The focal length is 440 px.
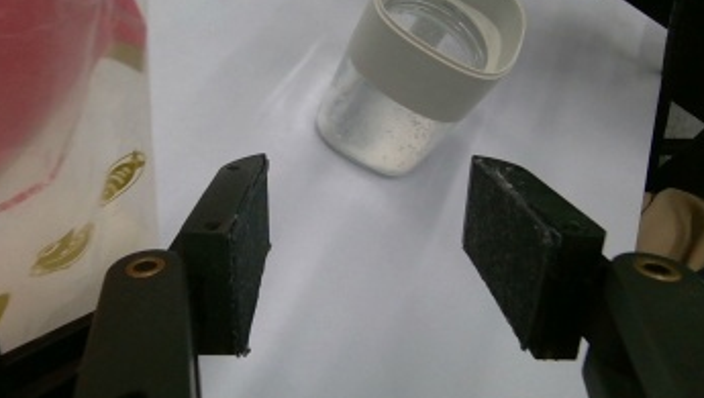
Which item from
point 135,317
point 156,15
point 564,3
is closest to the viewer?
point 135,317

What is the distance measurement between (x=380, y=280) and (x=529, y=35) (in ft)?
0.908

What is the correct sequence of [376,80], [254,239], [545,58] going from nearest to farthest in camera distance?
[254,239]
[376,80]
[545,58]

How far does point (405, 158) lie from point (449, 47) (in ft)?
0.222

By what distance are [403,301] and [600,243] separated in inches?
7.26

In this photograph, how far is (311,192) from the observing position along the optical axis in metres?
0.259

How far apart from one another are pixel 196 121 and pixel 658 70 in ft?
1.426

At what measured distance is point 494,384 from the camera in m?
0.250

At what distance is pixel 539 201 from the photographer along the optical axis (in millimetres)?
85

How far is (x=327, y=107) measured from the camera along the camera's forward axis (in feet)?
0.850

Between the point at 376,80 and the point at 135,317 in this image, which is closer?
the point at 135,317

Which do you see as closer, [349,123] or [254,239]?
[254,239]

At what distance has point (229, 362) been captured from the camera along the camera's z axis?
20.8 centimetres

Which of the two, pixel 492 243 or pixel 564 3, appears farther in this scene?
pixel 564 3

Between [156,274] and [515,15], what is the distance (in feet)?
0.733

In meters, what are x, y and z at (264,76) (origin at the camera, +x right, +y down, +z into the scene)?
(-0.058, -0.080, 0.283)

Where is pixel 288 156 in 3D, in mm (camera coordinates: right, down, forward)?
(-39, -26, 265)

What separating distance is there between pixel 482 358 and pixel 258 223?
0.203 m

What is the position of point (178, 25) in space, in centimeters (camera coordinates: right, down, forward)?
(-11.4, -11.4, 27.8)

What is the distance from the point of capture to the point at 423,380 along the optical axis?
238 mm

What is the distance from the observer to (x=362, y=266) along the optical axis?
252 mm

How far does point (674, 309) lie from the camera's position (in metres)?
0.064

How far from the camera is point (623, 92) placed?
40.6cm
